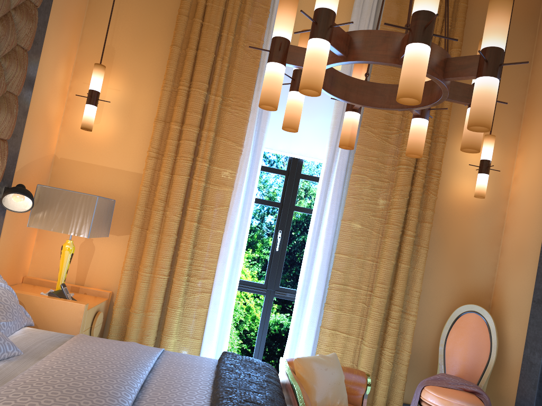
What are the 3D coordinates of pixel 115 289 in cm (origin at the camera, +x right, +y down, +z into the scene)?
(-129, 63, 388)

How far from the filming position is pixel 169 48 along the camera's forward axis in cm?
382

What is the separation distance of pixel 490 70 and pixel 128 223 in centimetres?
299

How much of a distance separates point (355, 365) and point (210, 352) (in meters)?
1.19

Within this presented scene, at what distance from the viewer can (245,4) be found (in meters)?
3.86

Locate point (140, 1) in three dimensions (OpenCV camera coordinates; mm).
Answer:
(-1107, -1798, 3983)

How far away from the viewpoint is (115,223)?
12.8 ft

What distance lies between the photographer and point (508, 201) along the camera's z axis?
4150 mm

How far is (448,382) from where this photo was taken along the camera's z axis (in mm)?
3630

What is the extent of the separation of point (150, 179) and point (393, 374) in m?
2.55

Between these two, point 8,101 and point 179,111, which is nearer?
point 8,101

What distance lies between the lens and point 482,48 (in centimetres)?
184

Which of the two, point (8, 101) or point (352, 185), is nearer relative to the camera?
point (8, 101)

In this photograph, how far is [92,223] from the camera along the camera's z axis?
322cm

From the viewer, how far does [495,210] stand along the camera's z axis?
414 cm

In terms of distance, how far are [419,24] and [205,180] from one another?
94.8 inches

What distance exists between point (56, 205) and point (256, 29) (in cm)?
210

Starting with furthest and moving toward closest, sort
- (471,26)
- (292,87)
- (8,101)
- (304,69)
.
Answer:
1. (471,26)
2. (8,101)
3. (292,87)
4. (304,69)

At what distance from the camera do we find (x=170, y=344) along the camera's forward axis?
3.68 meters

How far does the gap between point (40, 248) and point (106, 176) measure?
0.79 m

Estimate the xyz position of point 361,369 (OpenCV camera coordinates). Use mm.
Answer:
(733, 1265, 3790)

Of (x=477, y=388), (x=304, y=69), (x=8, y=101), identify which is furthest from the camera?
(x=477, y=388)

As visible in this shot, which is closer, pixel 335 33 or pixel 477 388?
pixel 335 33
